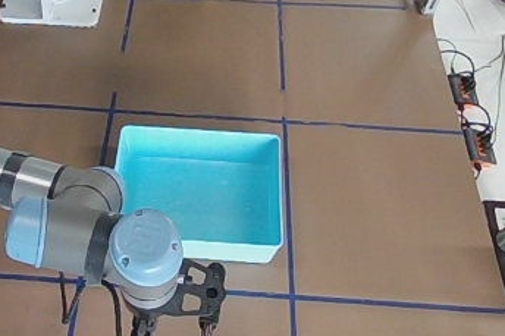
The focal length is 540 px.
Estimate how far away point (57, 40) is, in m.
1.385
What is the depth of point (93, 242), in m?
0.577
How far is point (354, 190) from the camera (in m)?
1.135
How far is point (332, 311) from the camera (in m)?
0.993
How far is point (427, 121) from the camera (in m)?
1.237
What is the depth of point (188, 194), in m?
1.121
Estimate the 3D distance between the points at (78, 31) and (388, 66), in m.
0.785
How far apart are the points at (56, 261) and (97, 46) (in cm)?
86.8
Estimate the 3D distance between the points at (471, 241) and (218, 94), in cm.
61.3
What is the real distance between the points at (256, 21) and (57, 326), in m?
0.886
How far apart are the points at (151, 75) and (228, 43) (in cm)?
22.3
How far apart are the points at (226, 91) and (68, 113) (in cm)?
37.5
